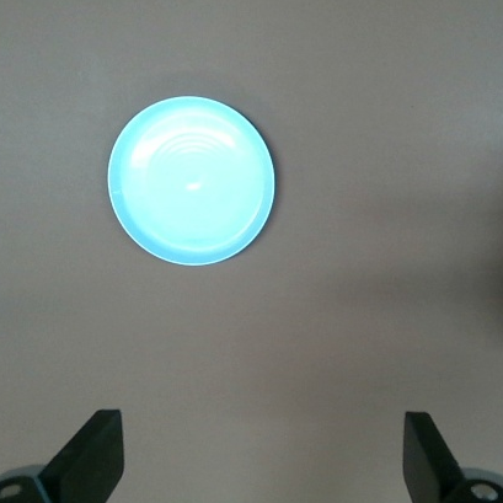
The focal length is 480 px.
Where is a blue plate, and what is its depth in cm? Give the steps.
Pixel: (192, 176)
Edge pixels: (191, 97), (191, 265)
Size in the image = 265 - 97 = 168 px
True size: about 18.6 cm
Depth = focal length * true size / size in the image = 480 * 18.6 / 168 = 53.1 cm
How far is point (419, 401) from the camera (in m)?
0.595
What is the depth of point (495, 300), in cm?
57.0
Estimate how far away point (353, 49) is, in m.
0.519
